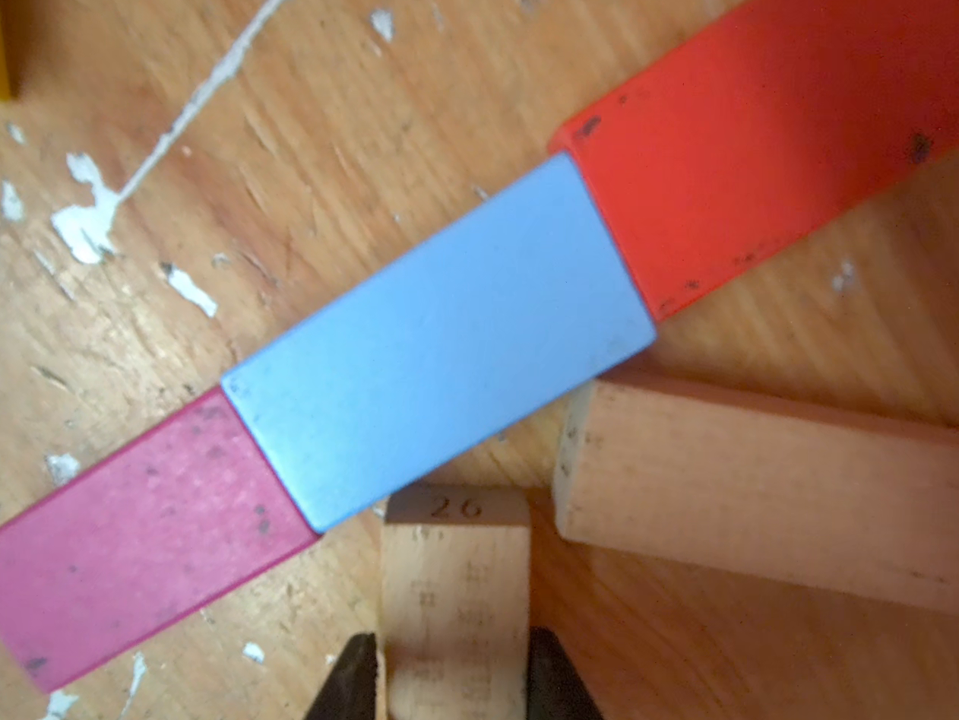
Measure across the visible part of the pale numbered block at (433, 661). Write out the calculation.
Physical span ~ 2.4 cm
Edges: (379, 662), (526, 661)
Span in the image = sqrt((526 - 379)**2 + (662 - 661)**2) = 147 px
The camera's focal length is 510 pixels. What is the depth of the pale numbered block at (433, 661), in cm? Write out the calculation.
Depth = focal length * physical span / span in the image = 510 * 2.4 / 147 = 8.3 cm
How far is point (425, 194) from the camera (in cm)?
8.6
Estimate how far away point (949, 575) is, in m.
0.079
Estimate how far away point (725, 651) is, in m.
0.100
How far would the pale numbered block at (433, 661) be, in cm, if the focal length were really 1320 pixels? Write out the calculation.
Depth = focal length * physical span / span in the image = 1320 * 2.4 / 147 = 21.6 cm
